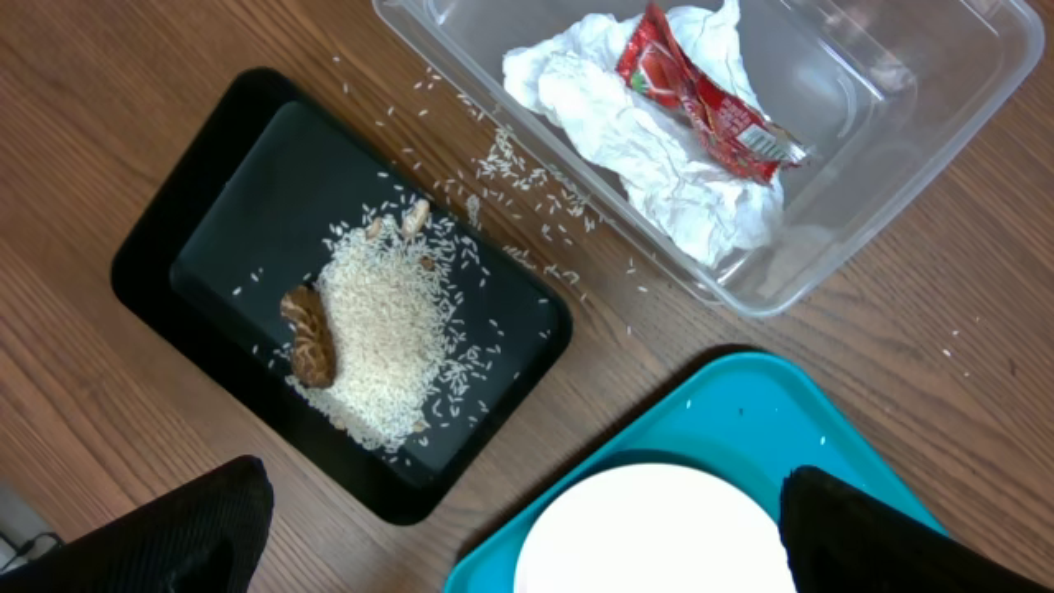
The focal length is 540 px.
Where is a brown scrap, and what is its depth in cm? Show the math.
Pixel: (313, 356)
Edge pixels: (298, 288), (319, 386)
Size in the image = √((319 − 298)² + (386 − 288)²) = 100 px
True size ≈ 6.9 cm
Depth = focal length × true size ÷ size in the image = 540 × 6.9 ÷ 100 = 37.3 cm
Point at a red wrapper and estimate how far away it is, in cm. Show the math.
Pixel: (748, 142)
Edge pixels: (632, 36), (775, 173)
Size in the image = √((775 − 632)² + (173 − 36)²) = 198 px
True size ≈ 11.7 cm
Depth = focal length × true size ÷ size in the image = 540 × 11.7 ÷ 198 = 31.9 cm
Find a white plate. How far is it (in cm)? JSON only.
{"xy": [652, 527], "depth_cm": 36.1}
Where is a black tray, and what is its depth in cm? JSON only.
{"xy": [275, 178], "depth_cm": 37.5}
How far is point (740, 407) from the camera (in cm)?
35.6
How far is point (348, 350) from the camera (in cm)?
37.7
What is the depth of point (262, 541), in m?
0.10
